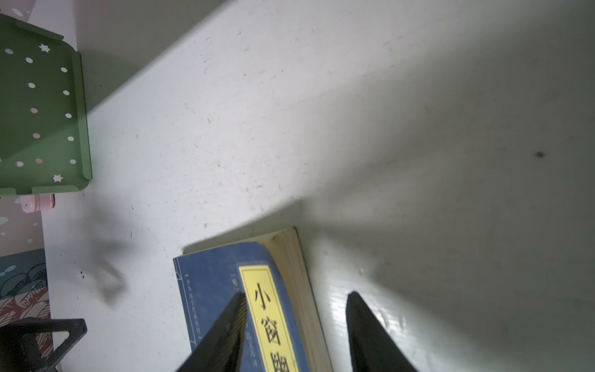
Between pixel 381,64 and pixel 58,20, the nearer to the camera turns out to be pixel 381,64.
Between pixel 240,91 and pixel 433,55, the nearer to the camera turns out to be pixel 433,55.
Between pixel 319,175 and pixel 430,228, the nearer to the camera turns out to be pixel 430,228.
